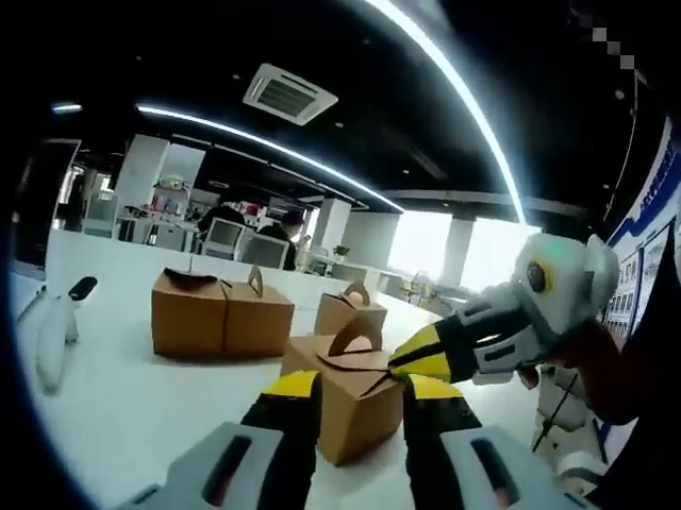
Compute the depth of the surface at 492,196 in camera coordinates. A rough figure will do. ~3.3m
Is the camera more than 4.2m away from the surface at 339,200? True or false? true
I'd like the distance from the camera to the surface at 510,228. A rough figure will do. ~3.8m
Which is farther from the spot the photo was taken from, the surface at 394,398 or the surface at 375,283? the surface at 375,283
In the actual world, the surface at 492,196 is how far from the surface at 330,368? A rough figure will do. ~4.2m
how far away is the surface at 375,283 from the surface at 394,398
A rough figure will do. ~4.4m
